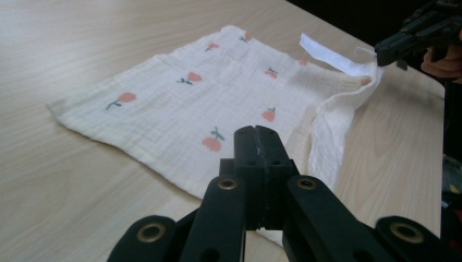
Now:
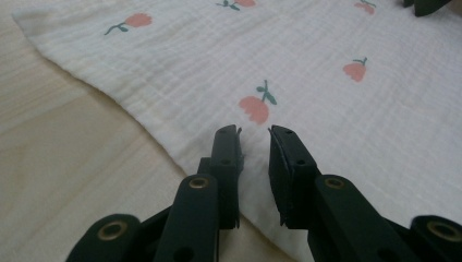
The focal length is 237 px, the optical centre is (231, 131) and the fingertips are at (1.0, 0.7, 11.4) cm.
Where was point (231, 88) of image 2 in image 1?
[195, 135]
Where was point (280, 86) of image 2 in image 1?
[225, 129]
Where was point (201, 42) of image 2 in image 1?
[170, 108]
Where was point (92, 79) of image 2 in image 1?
[106, 139]
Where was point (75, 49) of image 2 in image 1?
[89, 121]
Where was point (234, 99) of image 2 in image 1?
[198, 141]
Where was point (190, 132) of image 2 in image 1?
[174, 163]
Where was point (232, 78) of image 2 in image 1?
[194, 128]
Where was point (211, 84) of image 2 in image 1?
[182, 134]
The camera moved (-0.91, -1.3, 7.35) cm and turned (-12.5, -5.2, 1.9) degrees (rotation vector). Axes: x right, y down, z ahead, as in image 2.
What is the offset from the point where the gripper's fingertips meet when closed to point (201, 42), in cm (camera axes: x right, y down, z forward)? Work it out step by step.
In image 1: (170, 108)
Lens distortion: small
Corrected for the turn = (170, 108) rotated by (12.5, 5.2, -1.9) degrees = (189, 57)
Shift in y = 57 - 42 = 15 px
Pixels from centre = 57 - 131 = -74 px
Depth = (focal length · move down - pixels from centre · move ahead) / shift = (237 · (-1.3) - (-74) · 7.35) / 15 = (-308.1 - (-543.9)) / 15 = 235.8 / 15 = 15.7 cm
Right of the camera = (x - centre x) · depth / focal length = (201 - 231) · 15.7 / 237 = -2.0 cm
Down from the camera = (y - centre y) · depth / focal length = (42 - 131) · 15.7 / 237 = -5.9 cm
From the fingertips = (right, down, depth) - fingertips = (-2.0, -5.9, 15.7) - (1.0, 0.7, 11.4) = (-3.0, -6.6, 4.3) cm
Between the fingers? no
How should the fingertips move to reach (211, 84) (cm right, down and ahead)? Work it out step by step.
In image 1: (182, 134)
Lens distortion: small
Corrected for the turn = (182, 134) rotated by (12.5, 5.2, -1.9) degrees = (203, 83)
Shift in x = 203 - 211 = -8 px, too small to triangulate
Depth ≈ 13.7 cm
Right of the camera = (x - centre x) · depth / focal length = (211 - 231) · 13.7 / 237 = -1.2 cm
Down from the camera = (y - centre y) · depth / focal length = (84 - 131) · 13.7 / 237 = -2.7 cm
From the fingertips = (right, down, depth) - fingertips = (-1.2, -2.7, 13.7) - (1.0, 0.7, 11.4) = (-2.2, -3.4, 2.3) cm
Between the fingers? no
